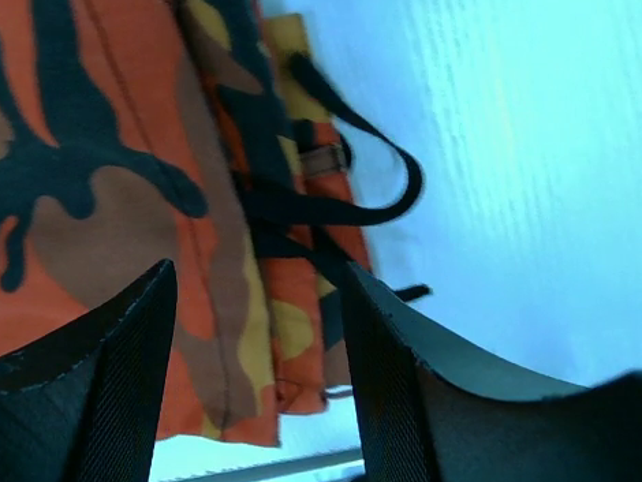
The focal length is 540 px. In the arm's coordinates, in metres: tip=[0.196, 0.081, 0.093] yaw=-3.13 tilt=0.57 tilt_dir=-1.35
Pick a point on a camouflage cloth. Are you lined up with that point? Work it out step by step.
Camouflage cloth: pixel (25, 152)
Going straight down, the gripper lands at: (274, 220)
Gap right in the picture ≈ -0.091 m
Gap up in the picture ≈ 0.022 m
Picture right, in the arm's axes = (cos(yaw), sin(yaw)) = (cos(-3.13), sin(-3.13)) = (-1.000, -0.012)
Picture up, in the arm's axes = (-sin(yaw), cos(yaw)) = (0.012, -1.000)
Move = gap right × picture right + gap up × picture up = -0.091 × (-1.000, -0.012) + 0.022 × (0.012, -1.000) = (0.091, -0.021) m
Goal = tip + move = (0.196, 0.081) + (0.091, -0.021) = (0.287, 0.060) m
Length of the move = √(0.091² + (-0.021)²) = 0.093 m
Lined up (within 0.02 m)? 0.093 ≥ 0.02, so no
